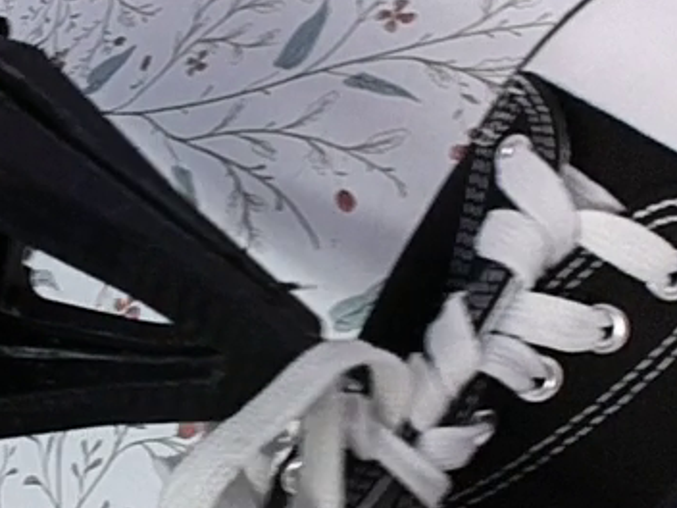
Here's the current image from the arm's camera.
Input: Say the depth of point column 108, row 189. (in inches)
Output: Approximately 3.6 inches.
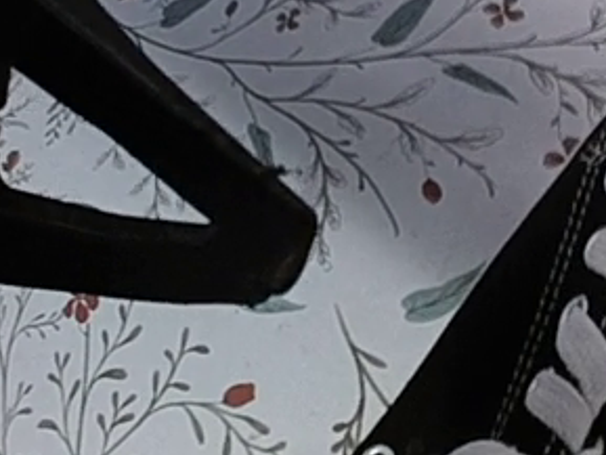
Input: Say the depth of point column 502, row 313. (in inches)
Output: Approximately 6.1 inches.
